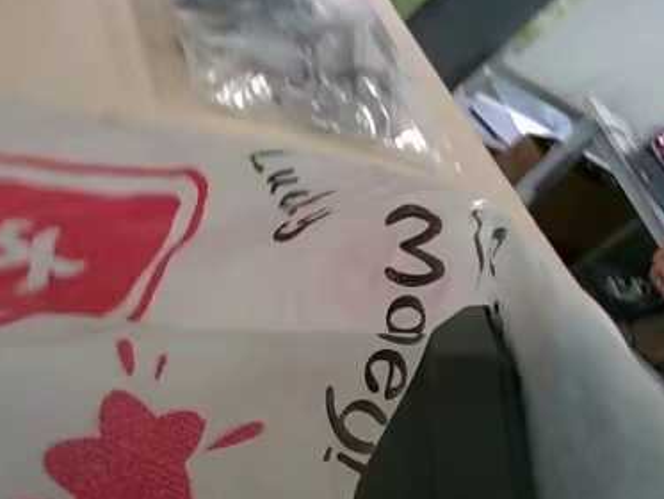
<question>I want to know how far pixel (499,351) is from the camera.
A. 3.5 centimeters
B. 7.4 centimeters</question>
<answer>B. 7.4 centimeters</answer>
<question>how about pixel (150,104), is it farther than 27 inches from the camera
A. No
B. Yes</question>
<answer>A. No</answer>
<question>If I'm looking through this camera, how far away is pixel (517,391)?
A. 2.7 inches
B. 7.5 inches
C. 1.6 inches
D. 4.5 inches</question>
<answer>A. 2.7 inches</answer>
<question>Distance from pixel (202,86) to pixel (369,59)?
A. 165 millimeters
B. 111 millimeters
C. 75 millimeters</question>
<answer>A. 165 millimeters</answer>
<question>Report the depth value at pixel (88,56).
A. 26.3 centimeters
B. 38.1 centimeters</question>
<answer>B. 38.1 centimeters</answer>
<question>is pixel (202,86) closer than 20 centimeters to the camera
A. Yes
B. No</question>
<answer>B. No</answer>
